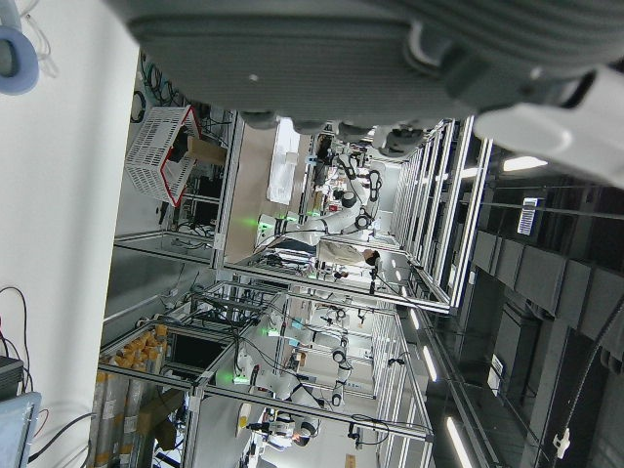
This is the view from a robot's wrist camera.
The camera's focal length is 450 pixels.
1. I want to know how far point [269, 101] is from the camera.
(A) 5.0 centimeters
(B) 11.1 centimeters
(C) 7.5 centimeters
(B)
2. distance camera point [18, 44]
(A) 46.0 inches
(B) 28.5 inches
(B)
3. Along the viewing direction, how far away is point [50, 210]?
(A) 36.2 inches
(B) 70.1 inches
(A)
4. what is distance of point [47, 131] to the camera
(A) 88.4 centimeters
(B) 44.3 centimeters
(A)
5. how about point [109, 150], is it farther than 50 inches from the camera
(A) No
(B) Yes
(A)
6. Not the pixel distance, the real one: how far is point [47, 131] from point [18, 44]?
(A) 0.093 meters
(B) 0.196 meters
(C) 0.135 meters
(B)
